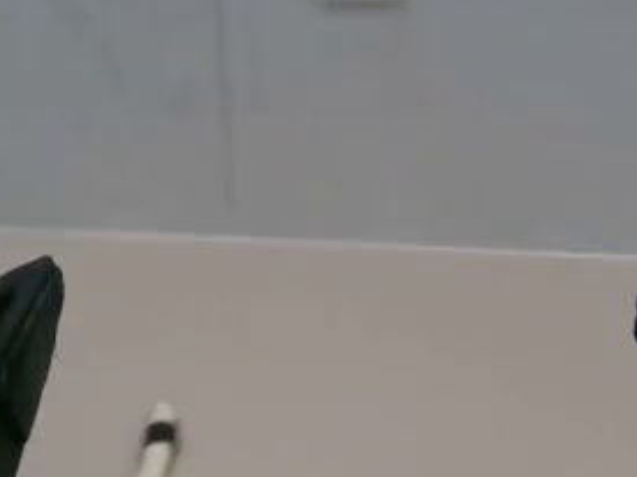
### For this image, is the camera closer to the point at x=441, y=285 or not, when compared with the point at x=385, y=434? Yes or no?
no

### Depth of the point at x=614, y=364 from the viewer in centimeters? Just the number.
59.5

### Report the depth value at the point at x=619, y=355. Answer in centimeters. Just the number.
60.8

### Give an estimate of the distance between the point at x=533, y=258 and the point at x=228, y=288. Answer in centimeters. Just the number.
30.2

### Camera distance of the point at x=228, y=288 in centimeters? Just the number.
67.7

